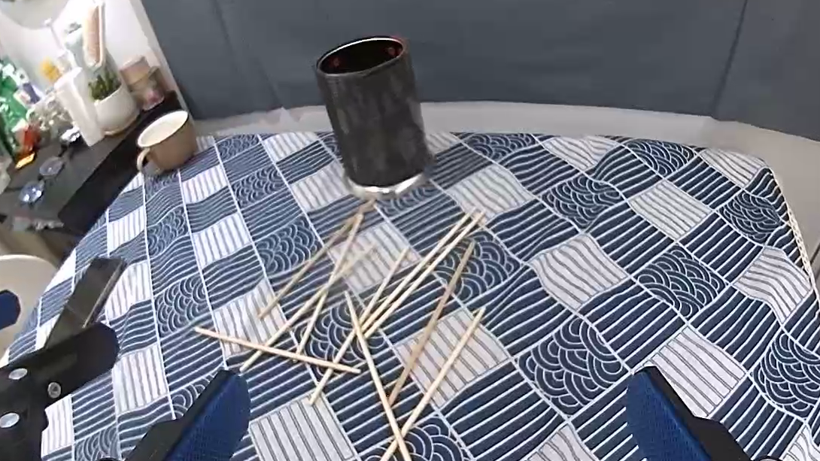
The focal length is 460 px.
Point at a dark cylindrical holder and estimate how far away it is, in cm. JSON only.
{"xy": [369, 88], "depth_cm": 44.8}
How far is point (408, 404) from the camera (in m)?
0.359
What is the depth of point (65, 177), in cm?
64.0
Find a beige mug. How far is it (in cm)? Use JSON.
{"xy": [168, 142], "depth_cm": 64.4}
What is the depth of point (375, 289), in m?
0.450
